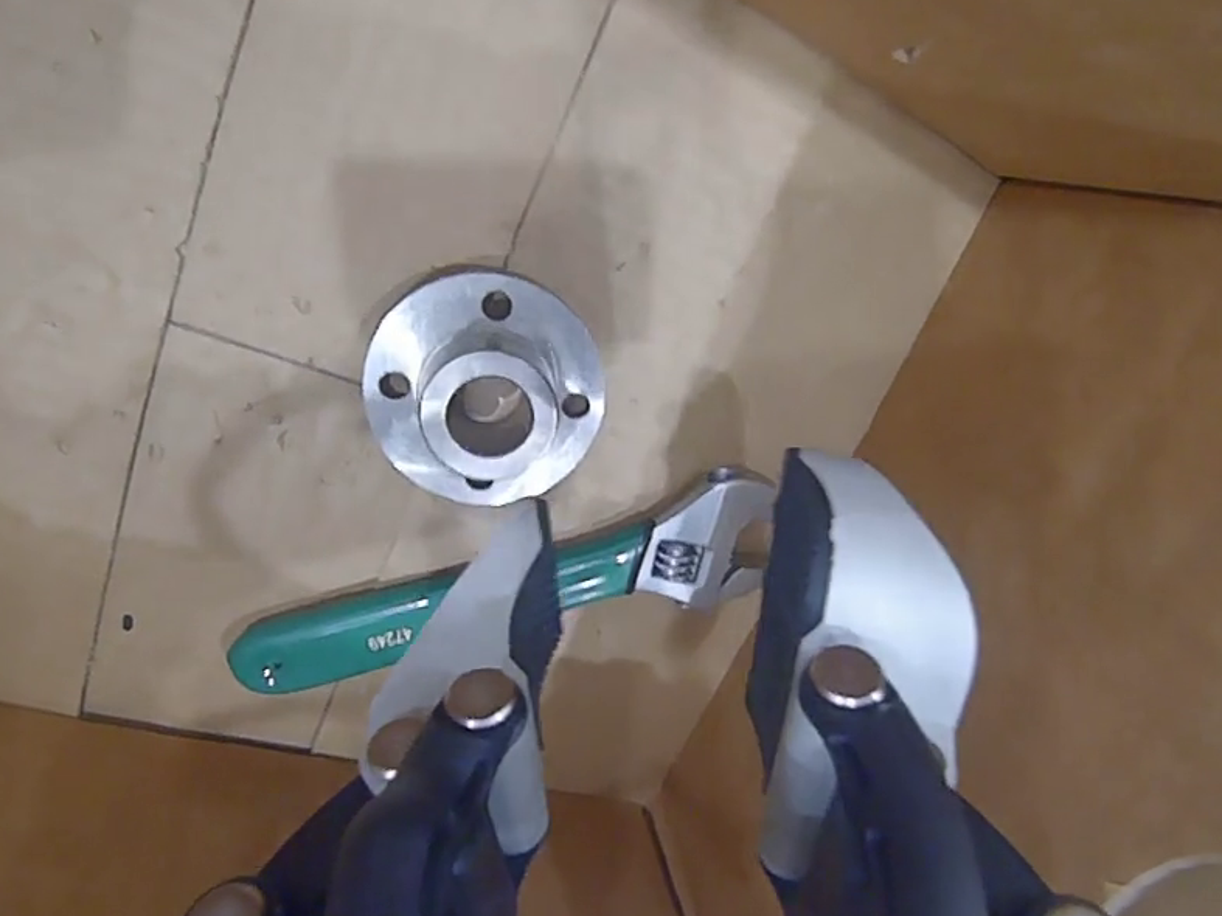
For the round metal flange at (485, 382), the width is 0.056 metres.
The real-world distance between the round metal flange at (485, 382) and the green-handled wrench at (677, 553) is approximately 0.071 metres.
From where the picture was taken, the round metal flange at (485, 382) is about 0.186 metres away.
